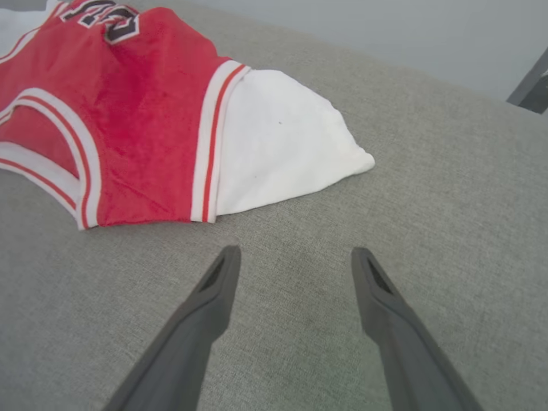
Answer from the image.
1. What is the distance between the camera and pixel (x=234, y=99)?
8.7 inches
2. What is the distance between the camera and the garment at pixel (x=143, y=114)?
8.6 inches
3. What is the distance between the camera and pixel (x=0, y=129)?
9.4 inches
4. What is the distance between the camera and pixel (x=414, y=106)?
9.9 inches
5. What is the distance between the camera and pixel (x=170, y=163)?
8.1 inches
